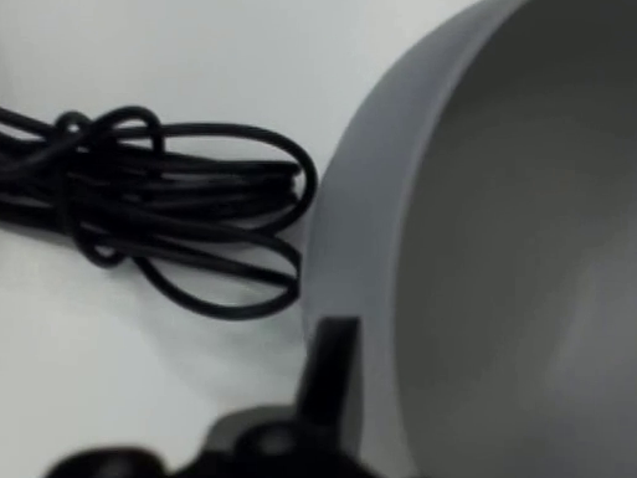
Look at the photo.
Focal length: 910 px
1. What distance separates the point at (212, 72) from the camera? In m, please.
approximately 0.333 m
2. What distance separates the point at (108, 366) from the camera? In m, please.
approximately 0.313 m
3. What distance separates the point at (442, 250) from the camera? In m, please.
approximately 0.309 m
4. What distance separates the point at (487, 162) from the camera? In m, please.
approximately 0.305 m
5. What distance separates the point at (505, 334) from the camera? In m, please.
approximately 0.313 m
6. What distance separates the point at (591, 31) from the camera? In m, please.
approximately 0.260 m
